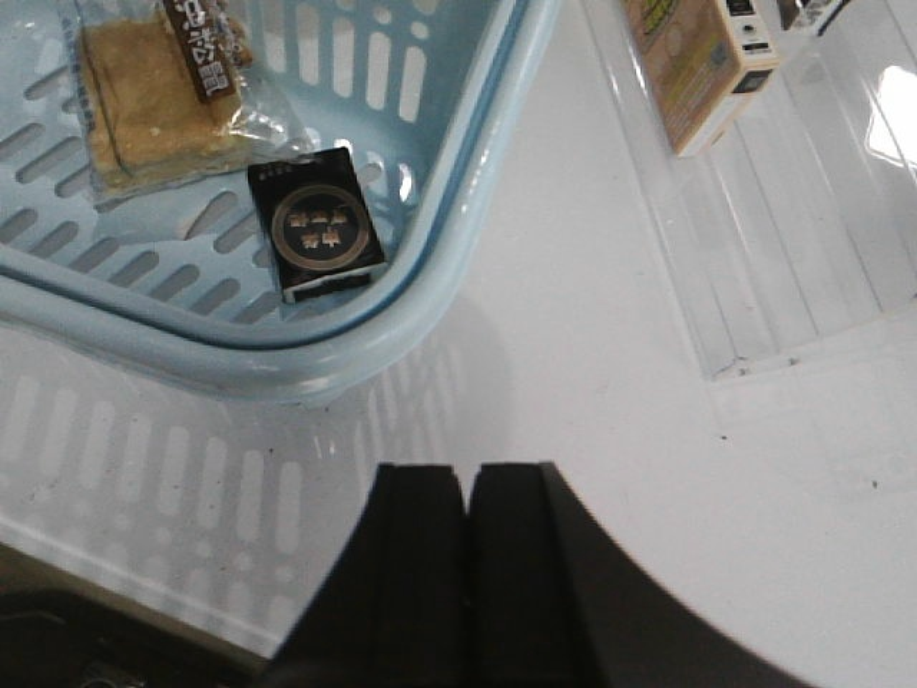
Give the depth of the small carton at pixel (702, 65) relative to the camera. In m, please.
0.402 m.
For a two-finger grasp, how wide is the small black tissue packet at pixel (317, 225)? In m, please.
0.054 m.
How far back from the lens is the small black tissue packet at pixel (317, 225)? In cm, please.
36.6 cm.
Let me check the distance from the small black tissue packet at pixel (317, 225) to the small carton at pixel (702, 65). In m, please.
0.235 m.
